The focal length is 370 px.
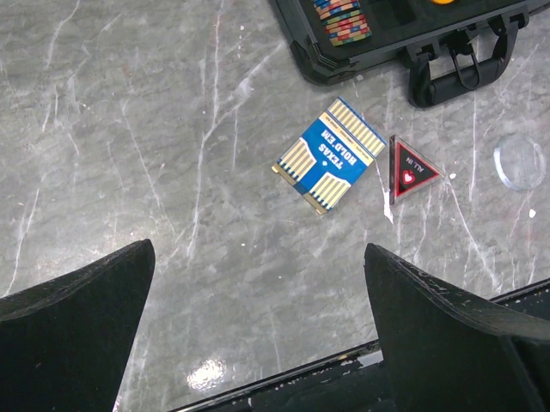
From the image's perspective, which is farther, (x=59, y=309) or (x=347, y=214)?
(x=347, y=214)

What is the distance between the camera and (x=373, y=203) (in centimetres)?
36.7

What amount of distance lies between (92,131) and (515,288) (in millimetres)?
446

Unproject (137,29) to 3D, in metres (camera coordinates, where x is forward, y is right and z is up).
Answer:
(0.336, -0.126, 0.161)

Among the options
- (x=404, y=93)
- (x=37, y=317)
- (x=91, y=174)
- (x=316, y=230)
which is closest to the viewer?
(x=37, y=317)

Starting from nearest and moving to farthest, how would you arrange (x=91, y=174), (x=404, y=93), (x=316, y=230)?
(x=91, y=174) → (x=316, y=230) → (x=404, y=93)

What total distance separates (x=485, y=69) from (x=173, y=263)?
1.230 feet

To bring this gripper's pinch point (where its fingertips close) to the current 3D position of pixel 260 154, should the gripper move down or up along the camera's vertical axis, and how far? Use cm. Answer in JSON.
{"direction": "up", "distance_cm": 6.7}

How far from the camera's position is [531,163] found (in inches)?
16.23

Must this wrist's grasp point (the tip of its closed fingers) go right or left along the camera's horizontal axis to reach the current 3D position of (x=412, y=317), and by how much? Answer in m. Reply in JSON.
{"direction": "right", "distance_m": 0.044}

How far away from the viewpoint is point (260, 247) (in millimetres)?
336

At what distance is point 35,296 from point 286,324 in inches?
10.54

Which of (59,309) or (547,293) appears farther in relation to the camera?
(547,293)

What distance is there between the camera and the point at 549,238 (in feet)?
1.348

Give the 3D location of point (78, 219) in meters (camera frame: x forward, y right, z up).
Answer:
(0.304, -0.162, -0.011)

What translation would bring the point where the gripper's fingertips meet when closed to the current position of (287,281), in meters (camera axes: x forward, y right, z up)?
(0.188, 0.019, -0.050)

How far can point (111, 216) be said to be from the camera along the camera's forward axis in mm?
310

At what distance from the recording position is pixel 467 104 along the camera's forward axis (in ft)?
1.344

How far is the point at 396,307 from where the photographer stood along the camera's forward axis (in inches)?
4.39

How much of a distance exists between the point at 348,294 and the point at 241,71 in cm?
23.5

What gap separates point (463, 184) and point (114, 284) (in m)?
0.380

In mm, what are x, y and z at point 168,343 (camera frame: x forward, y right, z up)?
(307, -89, -115)

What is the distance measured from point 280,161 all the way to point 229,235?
0.262ft

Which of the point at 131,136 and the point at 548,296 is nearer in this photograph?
the point at 131,136

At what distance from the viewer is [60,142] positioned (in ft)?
1.012

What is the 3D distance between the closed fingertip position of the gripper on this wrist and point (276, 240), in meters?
0.191

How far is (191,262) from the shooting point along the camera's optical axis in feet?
1.050
